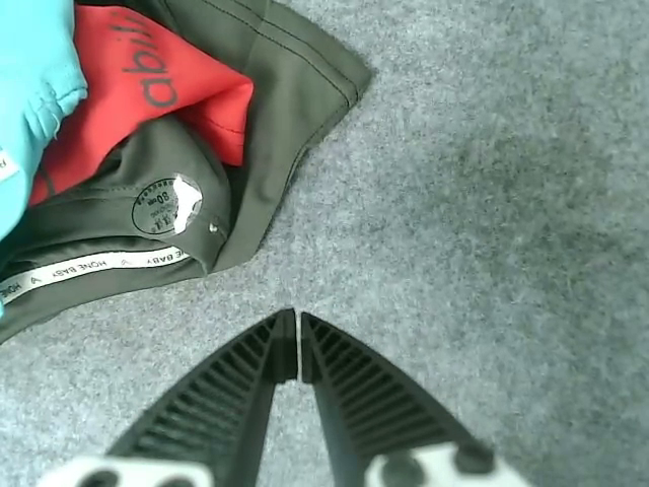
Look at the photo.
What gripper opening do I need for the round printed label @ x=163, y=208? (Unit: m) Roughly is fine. Roughly 0.02 m
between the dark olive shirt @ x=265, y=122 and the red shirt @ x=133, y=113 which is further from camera The dark olive shirt
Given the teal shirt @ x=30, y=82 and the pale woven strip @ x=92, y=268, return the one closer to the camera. The teal shirt
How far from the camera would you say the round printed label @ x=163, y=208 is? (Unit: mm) Roughly 198 mm
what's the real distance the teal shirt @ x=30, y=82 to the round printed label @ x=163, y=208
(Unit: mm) Roughly 65 mm
